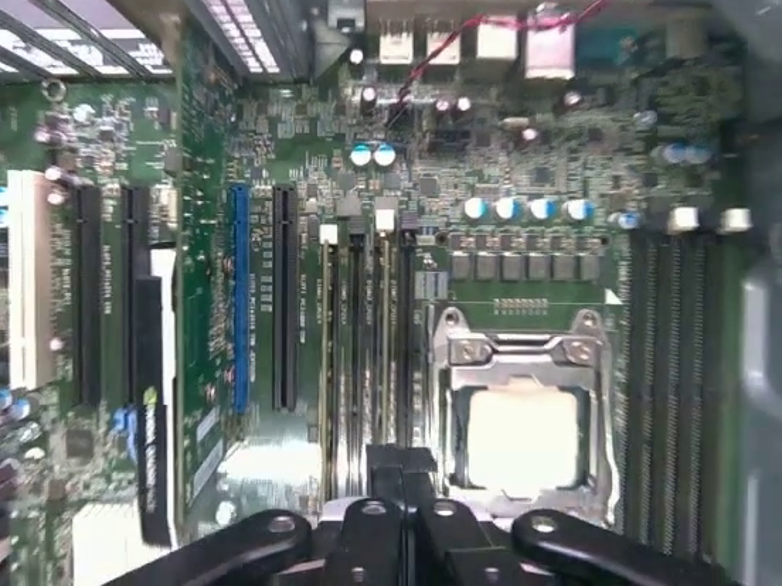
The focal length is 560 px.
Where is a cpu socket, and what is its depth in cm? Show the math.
Position in the image: (522, 438)
Edge pixels: (431, 416), (612, 416)
Size in pixels = 612 - 431 = 181 px
Physical size ~ 7.3 cm
Depth = focal length * physical size / size in pixels = 560 * 7.3 / 181 = 22.6 cm
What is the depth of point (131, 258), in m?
0.226
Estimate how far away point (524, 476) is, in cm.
22.4
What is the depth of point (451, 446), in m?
0.227
